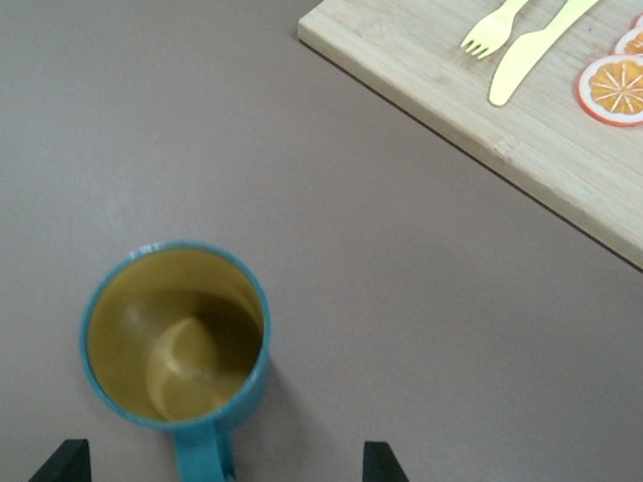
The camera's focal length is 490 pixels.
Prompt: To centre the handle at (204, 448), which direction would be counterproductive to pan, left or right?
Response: right

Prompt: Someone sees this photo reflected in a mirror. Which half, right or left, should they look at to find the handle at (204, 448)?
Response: right

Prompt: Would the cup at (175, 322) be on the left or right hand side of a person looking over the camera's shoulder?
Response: left

